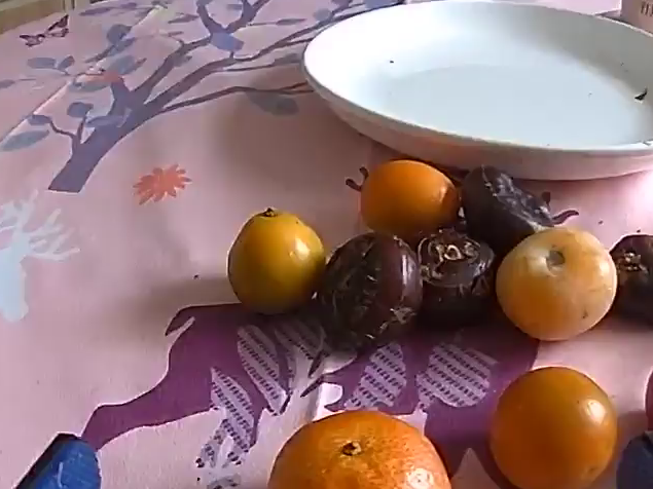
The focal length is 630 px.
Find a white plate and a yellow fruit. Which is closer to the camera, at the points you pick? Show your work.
White plate: at (533, 91), depth ~ 38.9 cm
Yellow fruit: at (276, 259), depth ~ 22.5 cm
Depths: 22.5 < 38.9
Closer to the camera: yellow fruit
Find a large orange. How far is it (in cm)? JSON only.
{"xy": [356, 486], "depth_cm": 14.1}
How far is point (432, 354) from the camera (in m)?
0.223
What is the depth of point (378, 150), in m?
0.338
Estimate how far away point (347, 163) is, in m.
0.329
